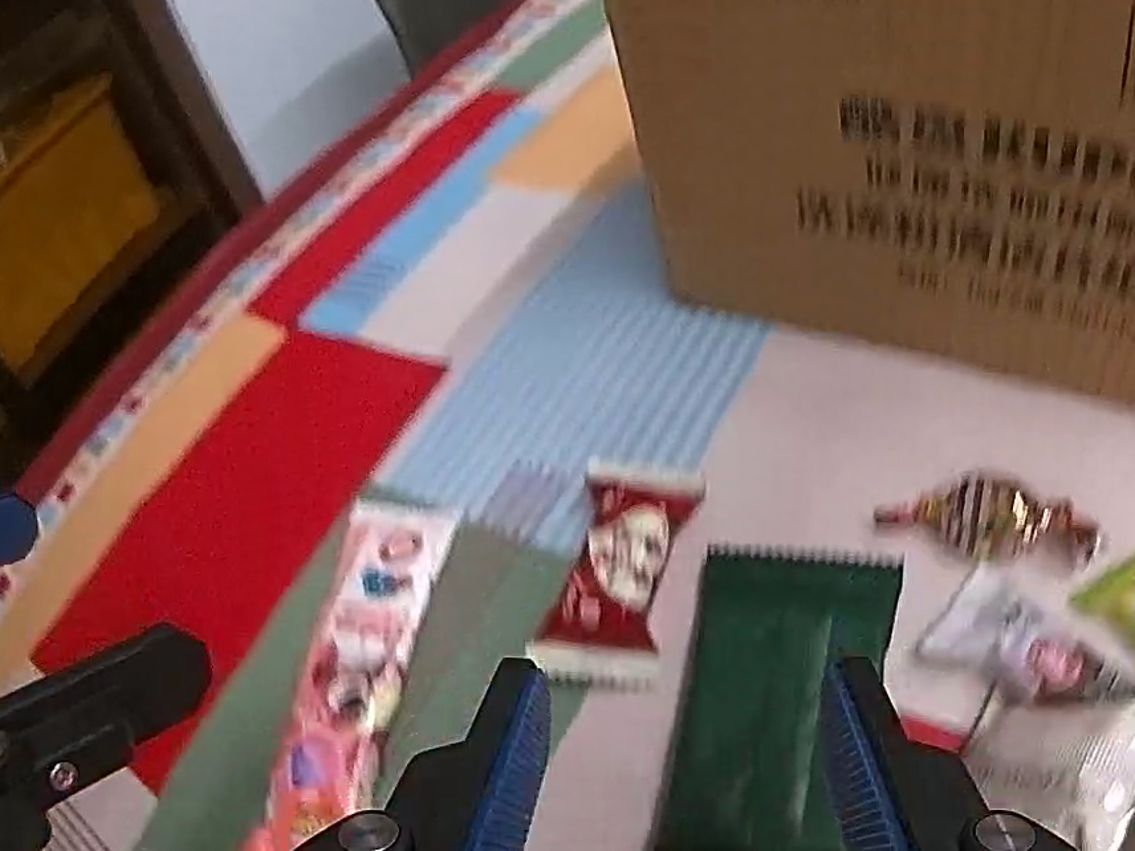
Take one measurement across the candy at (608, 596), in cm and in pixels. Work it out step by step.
Physical size ≈ 5.8 cm
Endpoints: (586, 680), (642, 470)
Size in the image = √((642 - 586)² + (680 - 470)²) = 217 px
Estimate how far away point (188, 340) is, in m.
0.335
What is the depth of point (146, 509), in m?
0.272
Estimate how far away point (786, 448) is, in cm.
24.2
